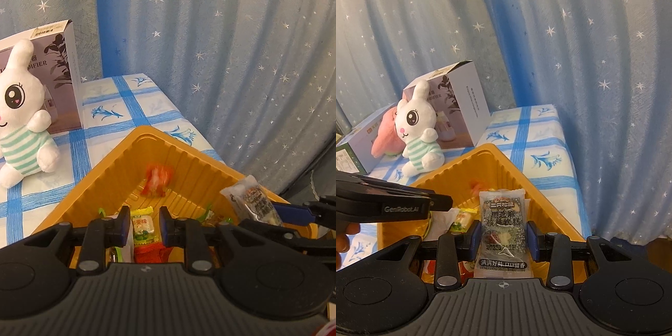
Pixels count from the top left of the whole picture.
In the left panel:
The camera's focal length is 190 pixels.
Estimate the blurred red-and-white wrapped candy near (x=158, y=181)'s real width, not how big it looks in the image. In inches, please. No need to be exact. 1
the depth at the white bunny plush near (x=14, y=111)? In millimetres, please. 190
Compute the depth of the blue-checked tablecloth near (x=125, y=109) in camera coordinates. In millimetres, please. 381
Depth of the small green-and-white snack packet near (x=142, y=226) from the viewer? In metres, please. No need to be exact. 0.22
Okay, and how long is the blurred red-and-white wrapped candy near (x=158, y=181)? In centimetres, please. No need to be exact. 4
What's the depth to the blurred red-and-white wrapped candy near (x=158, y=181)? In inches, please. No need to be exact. 9
